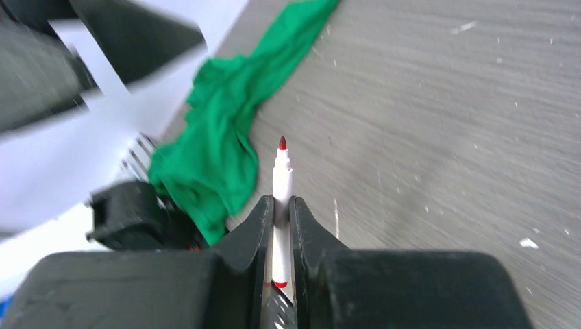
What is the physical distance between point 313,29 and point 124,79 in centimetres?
32.6

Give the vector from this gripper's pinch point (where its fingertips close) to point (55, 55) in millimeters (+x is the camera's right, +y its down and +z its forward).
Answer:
(-78, -57, -47)

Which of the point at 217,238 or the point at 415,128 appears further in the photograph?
the point at 217,238

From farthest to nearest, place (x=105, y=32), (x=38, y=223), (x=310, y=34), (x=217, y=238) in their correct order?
(x=38, y=223)
(x=310, y=34)
(x=217, y=238)
(x=105, y=32)

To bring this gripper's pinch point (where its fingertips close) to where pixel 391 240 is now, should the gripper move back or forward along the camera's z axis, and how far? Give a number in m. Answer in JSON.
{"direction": "forward", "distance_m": 0.156}

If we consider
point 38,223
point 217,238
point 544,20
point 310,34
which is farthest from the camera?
point 38,223

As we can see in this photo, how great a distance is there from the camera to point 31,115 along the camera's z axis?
0.114 metres

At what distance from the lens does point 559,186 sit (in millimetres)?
246

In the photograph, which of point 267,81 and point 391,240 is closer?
point 391,240

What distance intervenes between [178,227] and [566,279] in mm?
407

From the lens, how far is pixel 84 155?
59.9 cm

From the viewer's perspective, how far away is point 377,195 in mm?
328

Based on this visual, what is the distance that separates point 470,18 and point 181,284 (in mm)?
416

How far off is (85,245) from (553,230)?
17.79 inches

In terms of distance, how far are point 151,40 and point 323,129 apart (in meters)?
0.250

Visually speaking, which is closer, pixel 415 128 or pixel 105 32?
pixel 105 32

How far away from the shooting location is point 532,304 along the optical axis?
23.2cm

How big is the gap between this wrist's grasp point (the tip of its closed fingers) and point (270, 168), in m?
0.276

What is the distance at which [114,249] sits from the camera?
33.7cm

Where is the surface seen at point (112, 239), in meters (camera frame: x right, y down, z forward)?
(-0.196, 0.080, 0.330)

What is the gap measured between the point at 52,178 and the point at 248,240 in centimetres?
67.2

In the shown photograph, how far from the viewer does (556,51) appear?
279 millimetres

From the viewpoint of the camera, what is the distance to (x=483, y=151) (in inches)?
11.24

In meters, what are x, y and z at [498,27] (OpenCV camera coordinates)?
(0.227, -0.151, 0.314)

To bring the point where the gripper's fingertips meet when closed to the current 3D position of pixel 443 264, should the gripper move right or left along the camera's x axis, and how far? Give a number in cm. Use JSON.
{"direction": "right", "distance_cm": 2.1}

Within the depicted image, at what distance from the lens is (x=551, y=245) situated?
0.778 feet

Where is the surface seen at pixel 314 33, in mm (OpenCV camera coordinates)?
(43, -206, 451)
